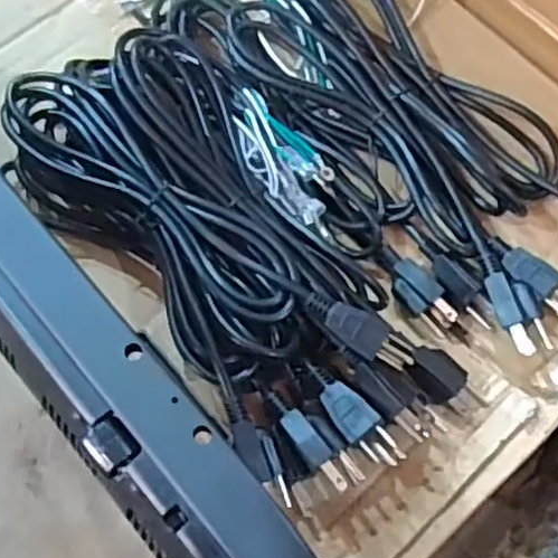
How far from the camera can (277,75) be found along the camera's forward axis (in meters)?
0.53

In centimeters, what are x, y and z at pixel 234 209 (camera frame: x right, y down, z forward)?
(-2.8, -4.4, 47.7)

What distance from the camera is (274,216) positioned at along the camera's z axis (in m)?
0.49

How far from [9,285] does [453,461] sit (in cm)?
27.9

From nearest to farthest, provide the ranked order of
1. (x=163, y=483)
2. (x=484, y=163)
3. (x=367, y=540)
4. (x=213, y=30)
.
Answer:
(x=163, y=483)
(x=367, y=540)
(x=484, y=163)
(x=213, y=30)

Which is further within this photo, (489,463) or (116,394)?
(489,463)

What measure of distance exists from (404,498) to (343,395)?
7.5cm

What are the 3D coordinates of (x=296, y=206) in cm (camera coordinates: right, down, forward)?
(1.2, -4.9, 51.2)

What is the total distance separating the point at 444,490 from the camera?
1.498 ft

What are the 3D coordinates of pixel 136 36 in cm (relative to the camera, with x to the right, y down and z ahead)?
(-9.4, -16.0, 48.9)

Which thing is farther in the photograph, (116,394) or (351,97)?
(351,97)

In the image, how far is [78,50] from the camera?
56.4 centimetres

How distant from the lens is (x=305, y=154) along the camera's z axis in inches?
20.39

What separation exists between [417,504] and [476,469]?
0.04 meters

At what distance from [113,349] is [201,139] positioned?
0.647 ft

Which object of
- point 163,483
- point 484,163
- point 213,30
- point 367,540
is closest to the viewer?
point 163,483

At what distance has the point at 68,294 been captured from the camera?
0.36 m

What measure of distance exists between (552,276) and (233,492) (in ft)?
0.85

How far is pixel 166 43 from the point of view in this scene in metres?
0.50

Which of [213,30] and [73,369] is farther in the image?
[213,30]

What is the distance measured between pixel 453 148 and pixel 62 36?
0.31 metres

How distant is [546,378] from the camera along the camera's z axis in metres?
0.48

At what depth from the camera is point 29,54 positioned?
561 millimetres
